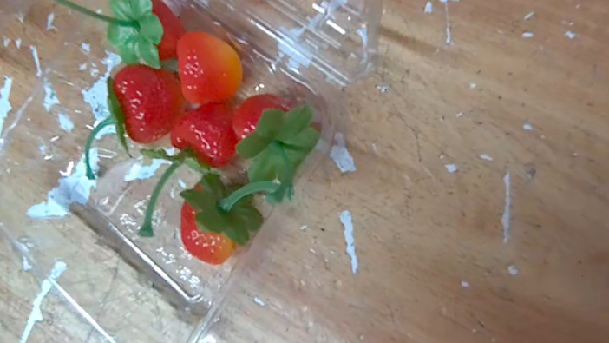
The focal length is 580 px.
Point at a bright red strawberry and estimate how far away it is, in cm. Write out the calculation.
Position in the image: (144, 87)
Endpoints: (138, 65), (162, 136)
Span in pixels = sqrt((162 - 138)^2 + (136 - 65)^2) = 75 px
Physical span: about 2.5 cm
Distance from the camera = focal length * physical span / span in pixels = 580 * 2.5 / 75 = 19.3 cm
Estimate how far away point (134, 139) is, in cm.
20.9
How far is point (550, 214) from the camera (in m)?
0.183
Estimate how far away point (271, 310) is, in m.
0.202
